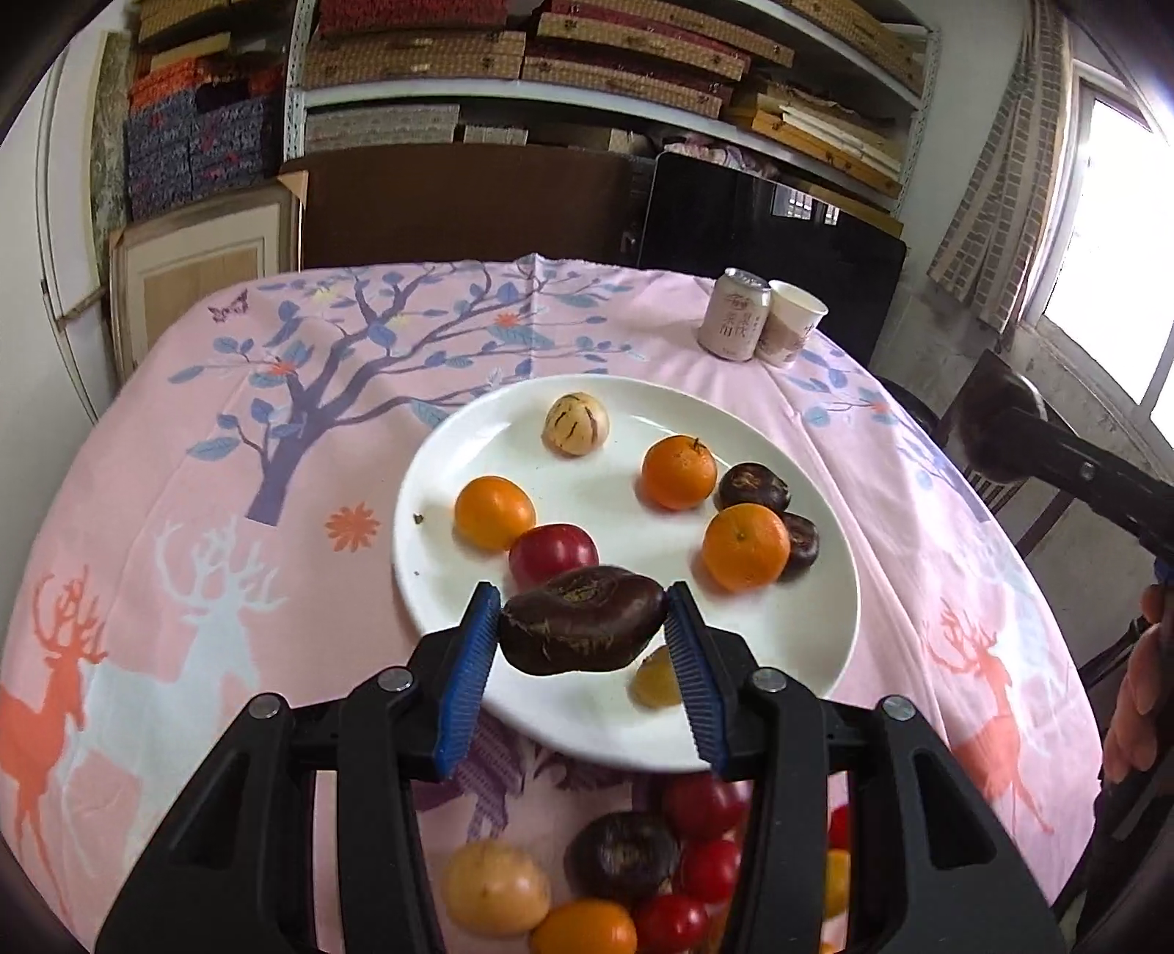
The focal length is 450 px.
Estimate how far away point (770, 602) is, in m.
0.238
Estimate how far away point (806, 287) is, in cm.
116.7
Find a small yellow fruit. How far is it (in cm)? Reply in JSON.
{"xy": [656, 682], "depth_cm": 17.5}
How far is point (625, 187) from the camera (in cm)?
98.6
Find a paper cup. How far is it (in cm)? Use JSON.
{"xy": [793, 323], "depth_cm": 43.0}
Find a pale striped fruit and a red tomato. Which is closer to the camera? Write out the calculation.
Pale striped fruit: at (577, 424), depth ≈ 27.5 cm
Red tomato: at (552, 555), depth ≈ 19.6 cm
Compare the depths: 19.6 < 27.5
Closer: red tomato
